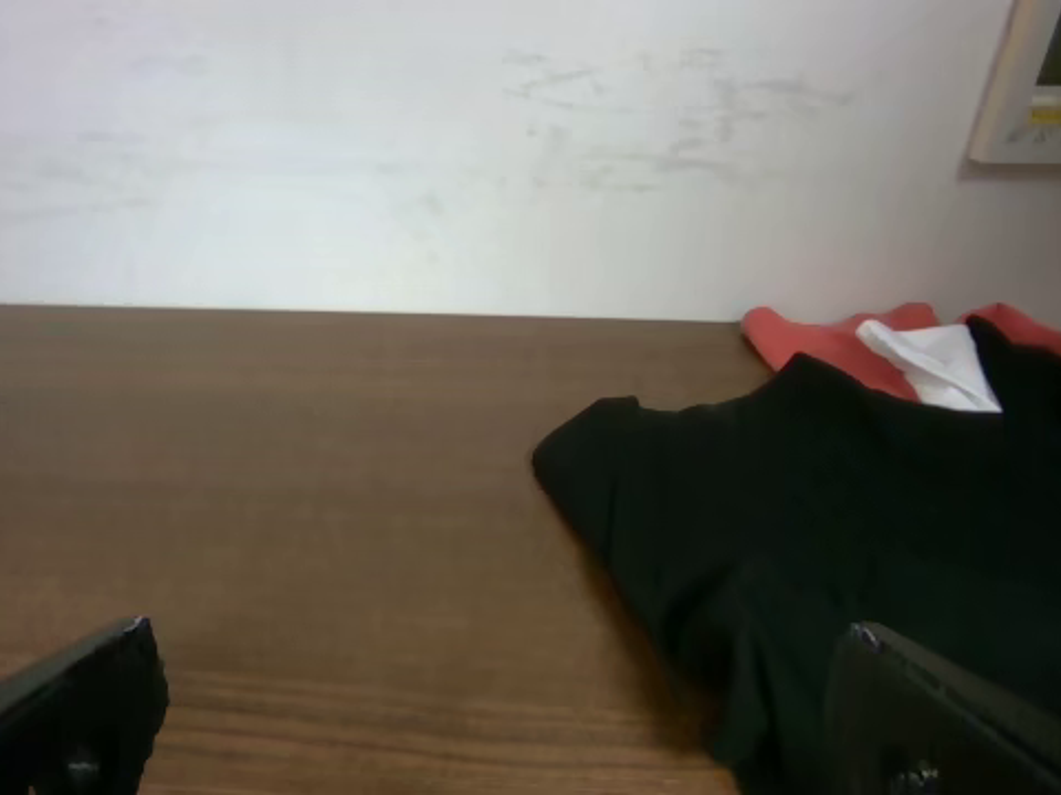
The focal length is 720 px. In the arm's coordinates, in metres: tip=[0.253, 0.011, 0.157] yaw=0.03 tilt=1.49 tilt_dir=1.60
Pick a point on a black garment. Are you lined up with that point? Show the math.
Black garment: at (807, 506)
Where the gripper would land, going straight down: below the image
Offset right in the image ≈ 0.166 m
Offset up in the image ≈ 0.239 m
Image right, in the arm's axes = (cos(yaw), sin(yaw)) = (cos(0.03), sin(0.03)) = (1.000, 0.030)
Image up, in the arm's axes = (-sin(yaw), cos(yaw)) = (-0.030, 1.000)
Move = offset right * image right + offset up * image up = 0.166 * (1.000, 0.030) + 0.239 * (-0.030, 1.000) = (0.159, 0.244) m
Goal = tip + move = (0.253, 0.011) + (0.159, 0.244) = (0.412, 0.255) m
Distance to move = sqrt(0.159^2 + 0.244^2) = 0.291 m
Lined up (within 0.02 m)? 0.291 >= 0.02, so no
